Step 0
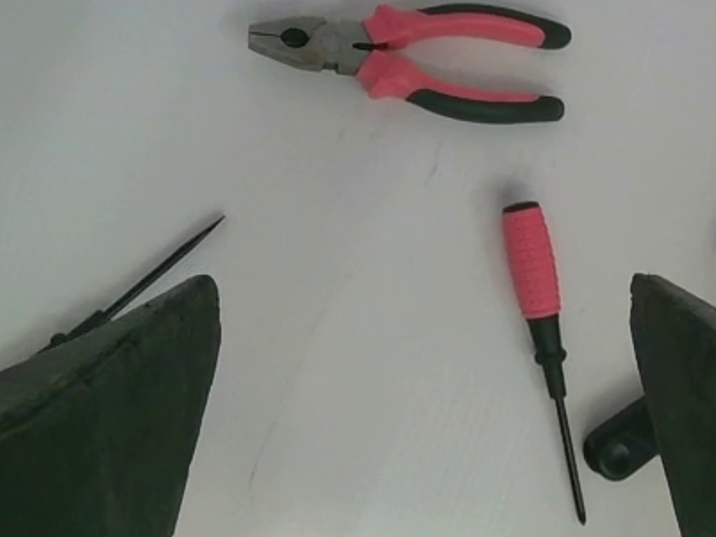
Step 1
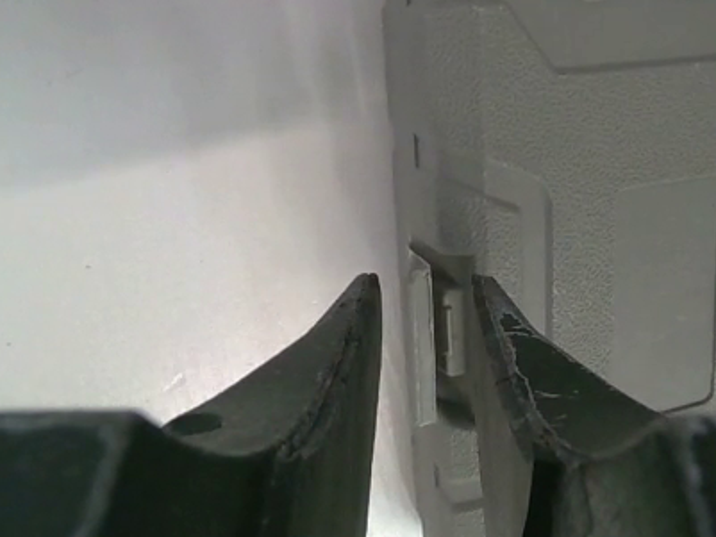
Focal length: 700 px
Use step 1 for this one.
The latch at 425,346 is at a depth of 168 mm.
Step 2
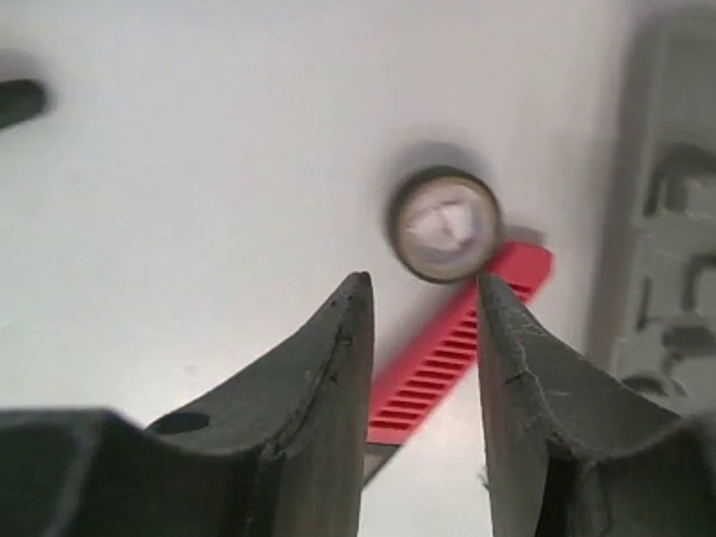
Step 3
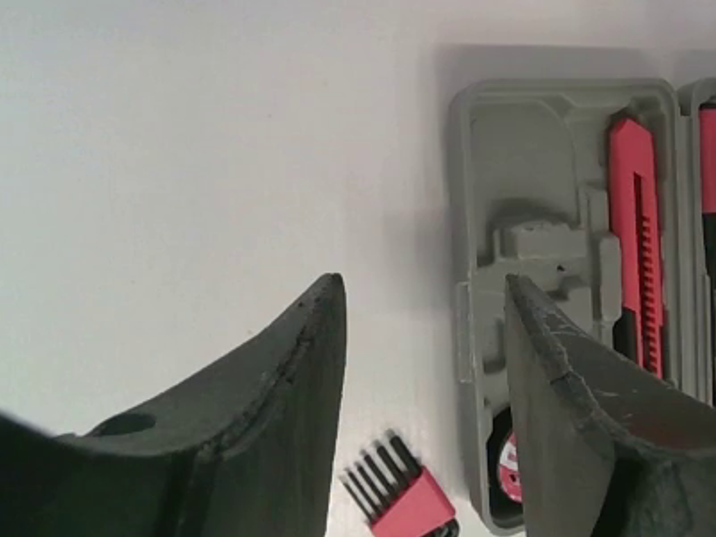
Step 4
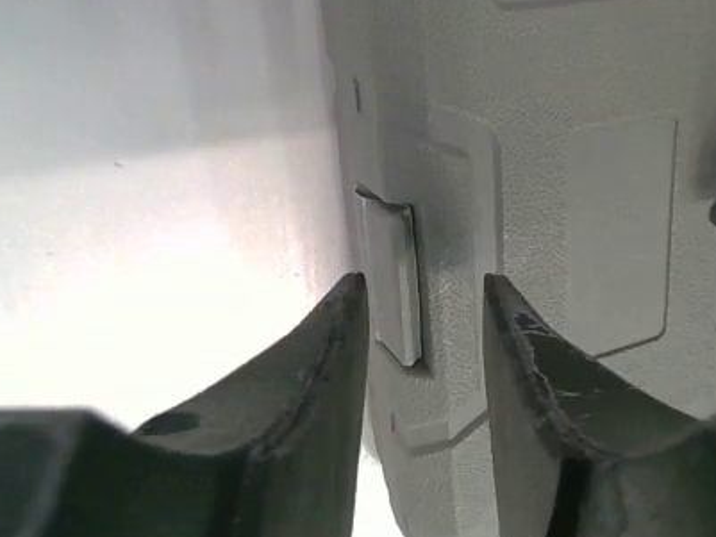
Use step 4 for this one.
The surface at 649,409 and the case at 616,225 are 97 mm apart.
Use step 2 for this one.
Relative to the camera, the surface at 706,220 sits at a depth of 269 mm.
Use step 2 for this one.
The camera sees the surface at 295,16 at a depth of 228 mm.
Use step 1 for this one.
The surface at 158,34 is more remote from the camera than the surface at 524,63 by 22 mm.
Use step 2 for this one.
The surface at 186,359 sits 254 mm from the camera.
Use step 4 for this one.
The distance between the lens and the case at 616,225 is 166 mm.
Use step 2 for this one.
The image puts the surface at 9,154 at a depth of 223 mm.
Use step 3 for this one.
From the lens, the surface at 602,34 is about 326 mm away.
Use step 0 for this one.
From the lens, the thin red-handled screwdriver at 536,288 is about 330 mm away.
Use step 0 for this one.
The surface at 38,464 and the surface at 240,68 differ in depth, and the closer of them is the surface at 38,464.
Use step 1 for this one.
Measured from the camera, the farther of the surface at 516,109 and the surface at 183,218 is the surface at 183,218.
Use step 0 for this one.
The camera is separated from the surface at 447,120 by 345 mm.
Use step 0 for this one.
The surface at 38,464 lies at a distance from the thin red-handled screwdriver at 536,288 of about 272 mm.
